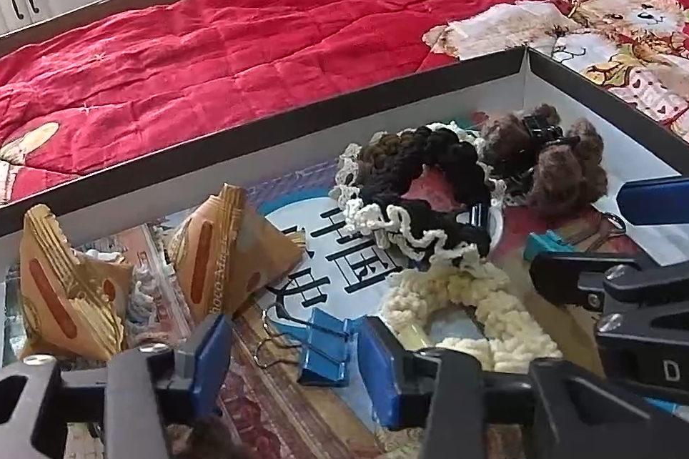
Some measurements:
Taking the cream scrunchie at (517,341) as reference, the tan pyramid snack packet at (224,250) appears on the left side in the photo.
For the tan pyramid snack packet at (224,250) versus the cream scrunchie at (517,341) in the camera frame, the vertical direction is up.
